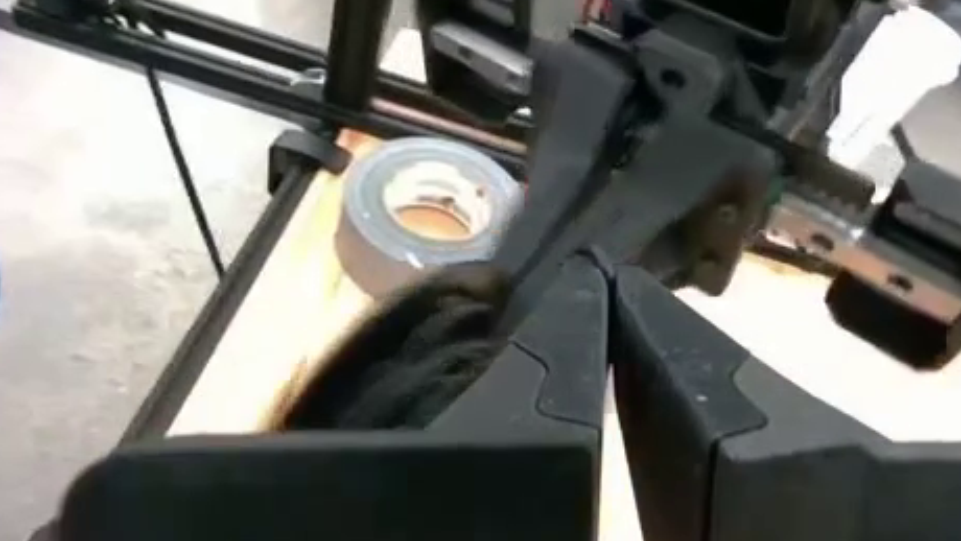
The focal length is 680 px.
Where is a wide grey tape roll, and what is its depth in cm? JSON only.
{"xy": [423, 172], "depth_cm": 52.0}
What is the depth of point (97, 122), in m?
1.483
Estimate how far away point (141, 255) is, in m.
1.283
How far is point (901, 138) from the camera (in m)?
2.645
